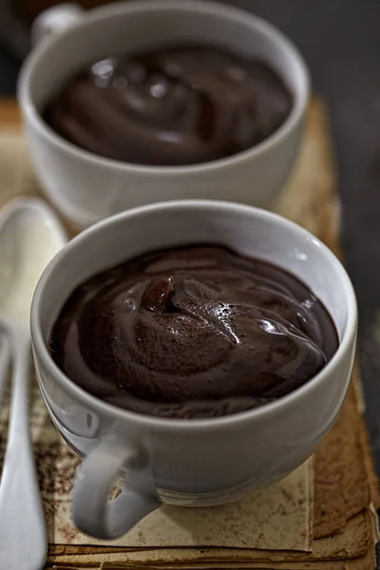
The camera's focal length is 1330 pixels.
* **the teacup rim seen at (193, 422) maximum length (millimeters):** 95
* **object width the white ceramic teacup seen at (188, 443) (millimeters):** 94
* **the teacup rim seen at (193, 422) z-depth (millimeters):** 375
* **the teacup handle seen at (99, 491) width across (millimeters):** 23
